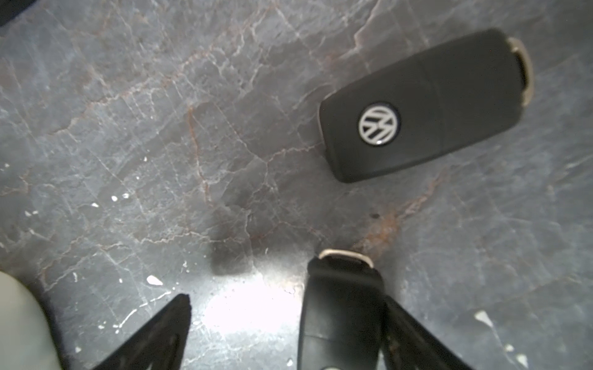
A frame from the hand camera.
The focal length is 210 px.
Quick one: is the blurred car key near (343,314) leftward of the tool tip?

No

